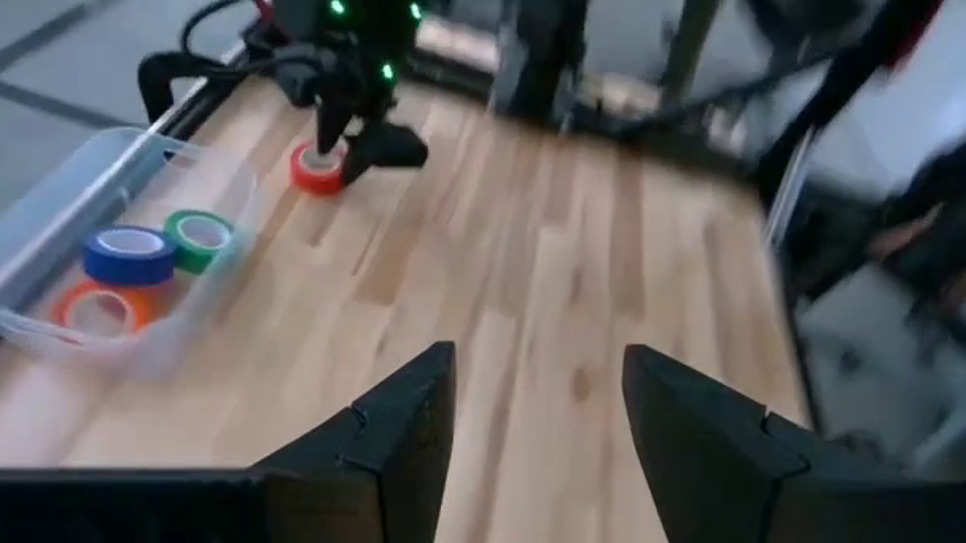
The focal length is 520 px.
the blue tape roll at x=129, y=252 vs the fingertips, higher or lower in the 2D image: higher
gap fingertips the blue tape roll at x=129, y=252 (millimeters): 425
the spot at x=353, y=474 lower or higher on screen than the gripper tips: lower
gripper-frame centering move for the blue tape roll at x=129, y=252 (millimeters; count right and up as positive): -302, -58
